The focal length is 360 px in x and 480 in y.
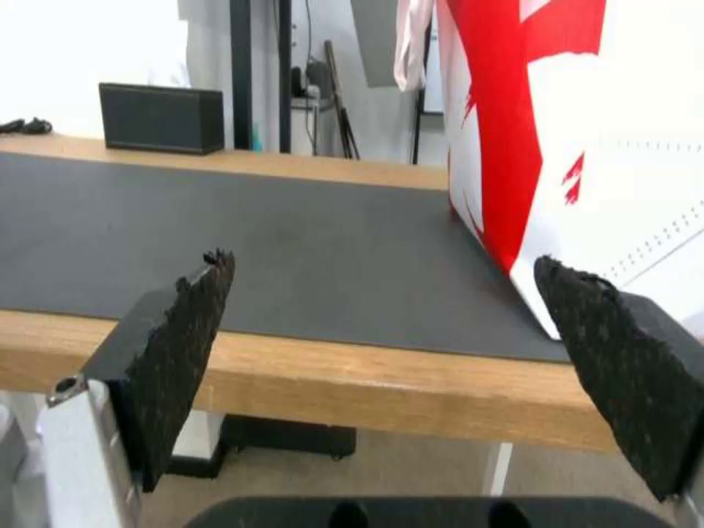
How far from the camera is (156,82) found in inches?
29.08

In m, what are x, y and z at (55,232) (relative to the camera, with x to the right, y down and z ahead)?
(-0.287, -0.023, 0.339)

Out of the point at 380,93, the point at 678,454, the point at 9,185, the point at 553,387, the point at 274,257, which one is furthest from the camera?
the point at 380,93

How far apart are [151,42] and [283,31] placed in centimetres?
73.7

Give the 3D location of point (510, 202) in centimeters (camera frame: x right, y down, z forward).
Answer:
(11.0, -3.3, 24.8)

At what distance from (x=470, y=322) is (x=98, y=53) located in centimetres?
93.7

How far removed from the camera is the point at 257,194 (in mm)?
500

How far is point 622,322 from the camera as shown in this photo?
0.086 meters

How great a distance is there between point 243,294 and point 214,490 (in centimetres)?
101.6

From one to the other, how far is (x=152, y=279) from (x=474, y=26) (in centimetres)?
27.4

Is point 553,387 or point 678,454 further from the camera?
point 553,387

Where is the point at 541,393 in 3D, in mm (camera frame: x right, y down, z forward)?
(101, 52, 191)

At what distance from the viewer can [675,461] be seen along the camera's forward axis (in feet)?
0.239

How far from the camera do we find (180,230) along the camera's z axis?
0.364 meters

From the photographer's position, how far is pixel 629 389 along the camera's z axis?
84 mm

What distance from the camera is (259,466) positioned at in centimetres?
115.1

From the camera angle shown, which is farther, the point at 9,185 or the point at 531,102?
the point at 9,185

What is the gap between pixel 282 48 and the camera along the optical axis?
4.519 ft

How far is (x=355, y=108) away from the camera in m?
2.877

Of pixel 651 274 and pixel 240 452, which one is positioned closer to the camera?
pixel 651 274

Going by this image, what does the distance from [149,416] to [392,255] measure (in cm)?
27.3

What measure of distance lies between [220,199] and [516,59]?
1.208 feet

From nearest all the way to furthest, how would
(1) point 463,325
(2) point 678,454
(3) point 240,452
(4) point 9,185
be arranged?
(2) point 678,454
(1) point 463,325
(4) point 9,185
(3) point 240,452
